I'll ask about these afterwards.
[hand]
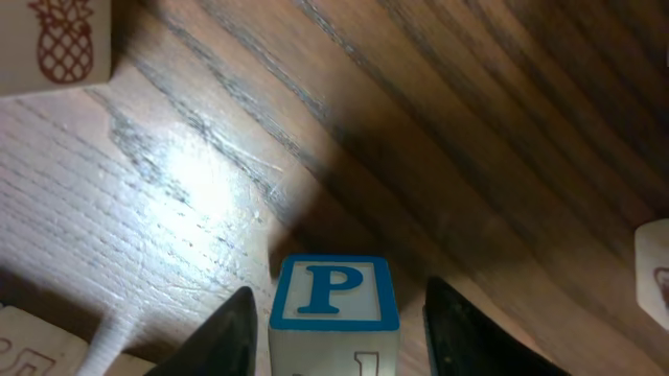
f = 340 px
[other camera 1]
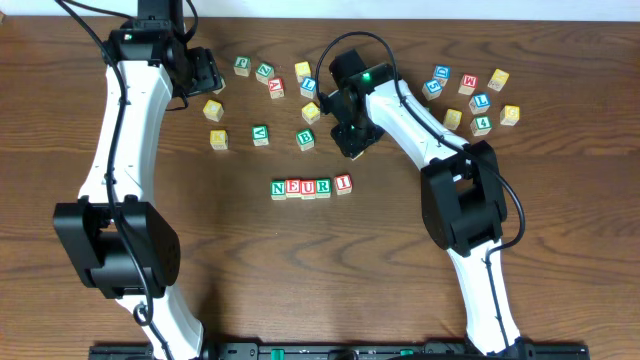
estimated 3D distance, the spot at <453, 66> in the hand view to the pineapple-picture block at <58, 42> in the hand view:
8 centimeters
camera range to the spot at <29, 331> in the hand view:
11 centimeters
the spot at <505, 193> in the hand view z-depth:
9 centimeters
